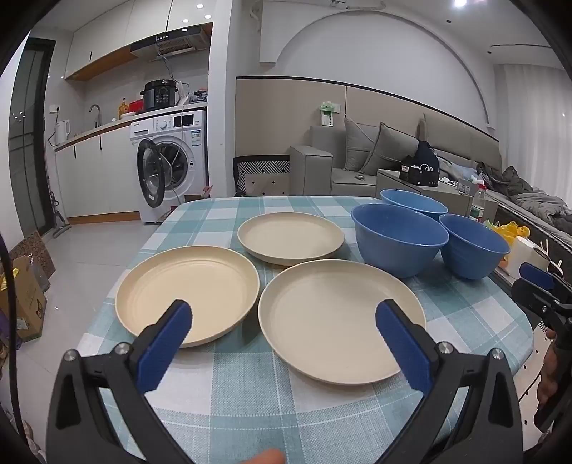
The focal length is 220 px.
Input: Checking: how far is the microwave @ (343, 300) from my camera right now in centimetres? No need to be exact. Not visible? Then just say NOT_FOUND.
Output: NOT_FOUND
